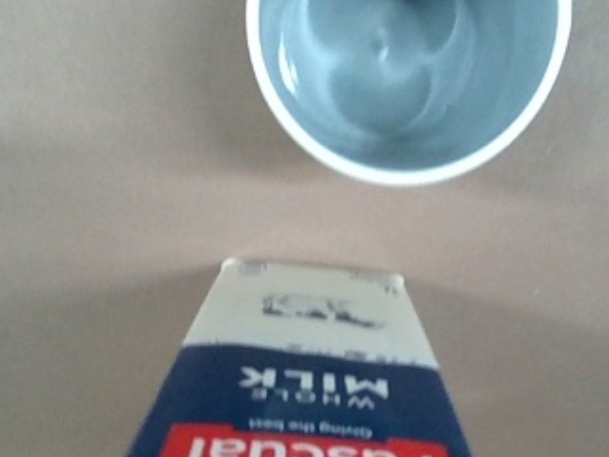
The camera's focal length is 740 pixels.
What's the distance between the spot at (541, 184) and the spot at (65, 280)? Report lengths in millimetres.
196
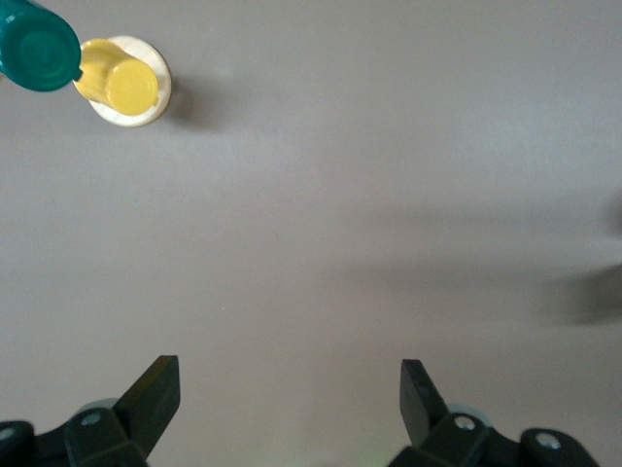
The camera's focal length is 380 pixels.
What's the distance between the spot at (89, 262) and the spot at (491, 331)? Report lengths in millimetres.
688
